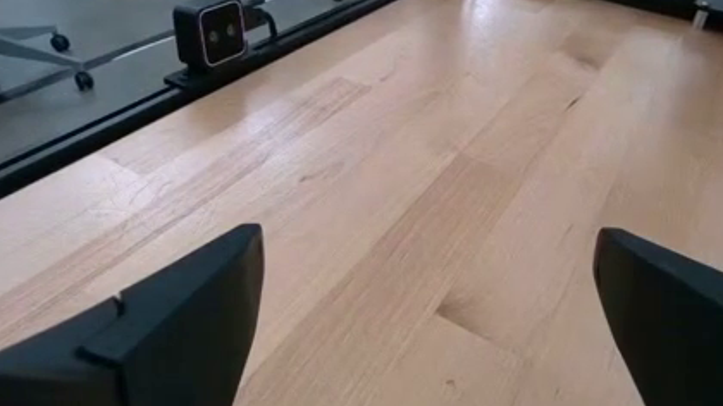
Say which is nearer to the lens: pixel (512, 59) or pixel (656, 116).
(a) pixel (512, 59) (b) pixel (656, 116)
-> b
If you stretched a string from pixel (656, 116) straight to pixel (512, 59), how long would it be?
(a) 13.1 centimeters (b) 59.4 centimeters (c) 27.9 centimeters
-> a
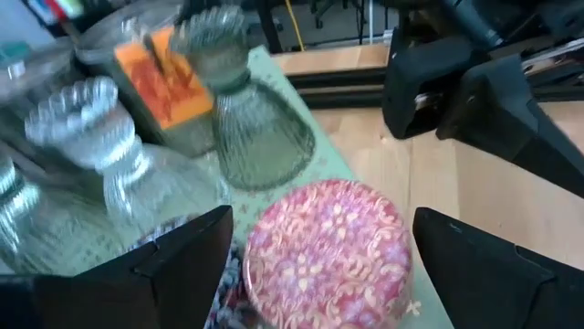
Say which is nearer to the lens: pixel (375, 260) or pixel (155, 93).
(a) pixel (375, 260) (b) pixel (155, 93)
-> a
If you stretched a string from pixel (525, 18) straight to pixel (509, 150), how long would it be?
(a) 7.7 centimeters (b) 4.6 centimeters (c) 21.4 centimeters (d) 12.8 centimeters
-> a
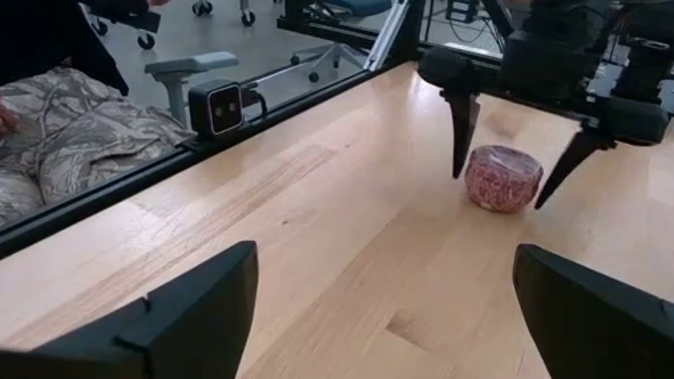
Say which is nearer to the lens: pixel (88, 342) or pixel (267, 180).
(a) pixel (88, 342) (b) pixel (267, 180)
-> a
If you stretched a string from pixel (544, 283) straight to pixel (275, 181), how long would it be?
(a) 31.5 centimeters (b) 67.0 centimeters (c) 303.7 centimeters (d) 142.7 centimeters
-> a
